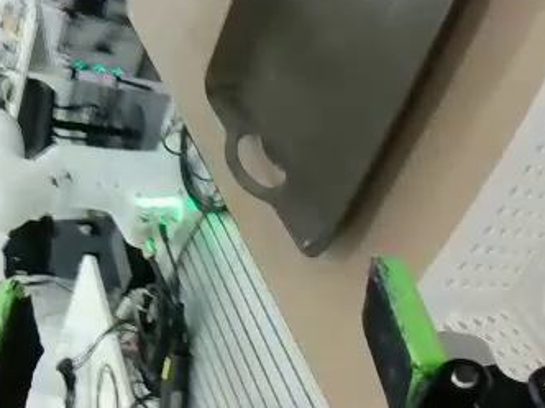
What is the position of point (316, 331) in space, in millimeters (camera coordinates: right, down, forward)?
(37, 106, 488)

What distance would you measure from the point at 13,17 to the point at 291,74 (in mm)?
2555

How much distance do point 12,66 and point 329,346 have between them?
245.9 cm

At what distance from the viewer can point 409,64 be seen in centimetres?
41.5

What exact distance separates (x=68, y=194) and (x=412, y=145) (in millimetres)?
686

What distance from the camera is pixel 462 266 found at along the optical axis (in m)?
0.296

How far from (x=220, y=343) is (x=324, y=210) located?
501mm

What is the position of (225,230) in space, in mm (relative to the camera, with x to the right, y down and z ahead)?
(-73, 42, 937)

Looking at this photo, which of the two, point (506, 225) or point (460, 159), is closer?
point (506, 225)

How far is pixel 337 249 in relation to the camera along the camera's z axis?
0.475 meters

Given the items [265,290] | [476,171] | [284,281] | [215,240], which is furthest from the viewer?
[215,240]

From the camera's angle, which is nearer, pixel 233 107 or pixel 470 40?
pixel 470 40

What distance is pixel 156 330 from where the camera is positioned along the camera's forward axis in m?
1.114

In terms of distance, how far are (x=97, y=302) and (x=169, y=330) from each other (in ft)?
1.037

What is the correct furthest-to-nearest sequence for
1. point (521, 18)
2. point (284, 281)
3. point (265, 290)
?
point (265, 290)
point (284, 281)
point (521, 18)

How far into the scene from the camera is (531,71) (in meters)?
0.328

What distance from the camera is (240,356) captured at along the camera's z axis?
2.869ft

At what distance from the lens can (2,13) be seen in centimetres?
278.2

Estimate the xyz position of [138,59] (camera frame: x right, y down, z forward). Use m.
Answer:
(-0.799, -0.869, 3.444)

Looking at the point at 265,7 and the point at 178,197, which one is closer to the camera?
the point at 265,7

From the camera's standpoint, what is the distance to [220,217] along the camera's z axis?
954 millimetres

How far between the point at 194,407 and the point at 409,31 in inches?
30.76

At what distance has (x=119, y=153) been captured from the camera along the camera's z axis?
1017 mm
